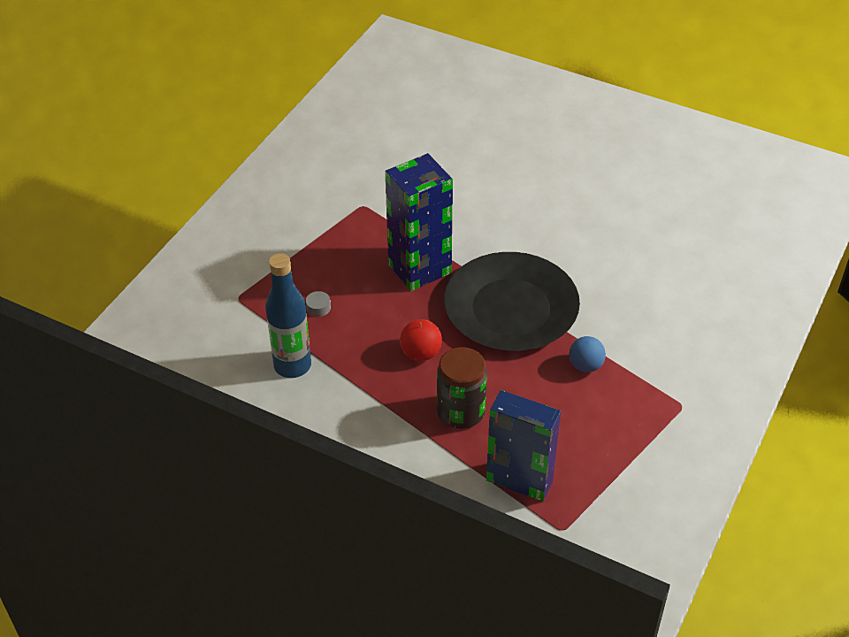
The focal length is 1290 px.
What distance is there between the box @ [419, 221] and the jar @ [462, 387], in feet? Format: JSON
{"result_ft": 1.0}
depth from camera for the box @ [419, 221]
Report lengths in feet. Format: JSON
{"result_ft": 6.7}
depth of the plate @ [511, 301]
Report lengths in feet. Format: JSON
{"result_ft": 7.0}
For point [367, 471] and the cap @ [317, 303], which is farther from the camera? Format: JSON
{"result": "cap @ [317, 303]"}
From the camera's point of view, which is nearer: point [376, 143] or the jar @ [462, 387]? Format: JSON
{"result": "jar @ [462, 387]"}
